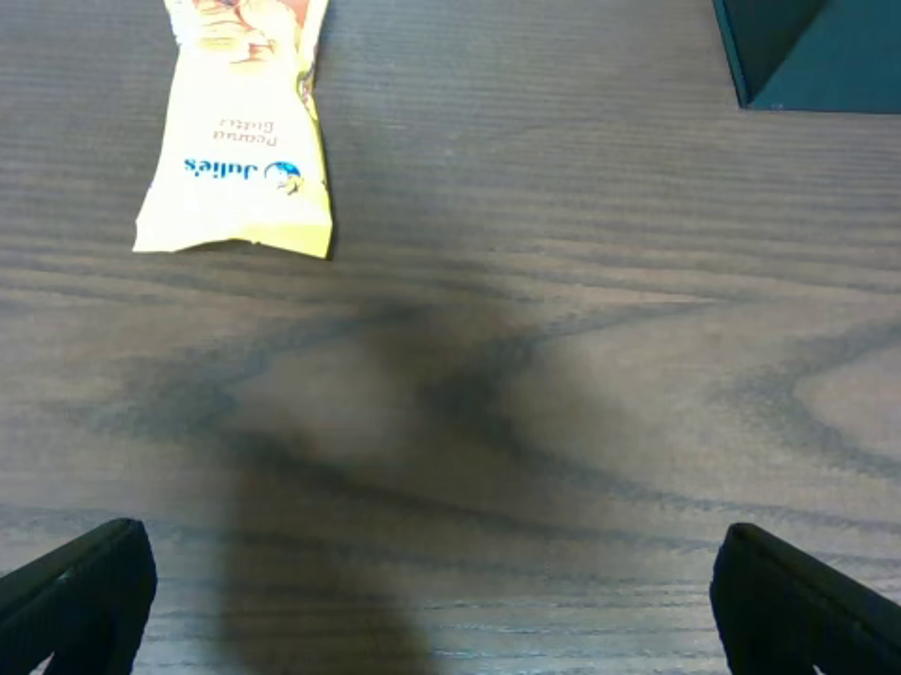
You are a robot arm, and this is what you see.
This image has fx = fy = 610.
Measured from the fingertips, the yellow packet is 15 centimetres away.
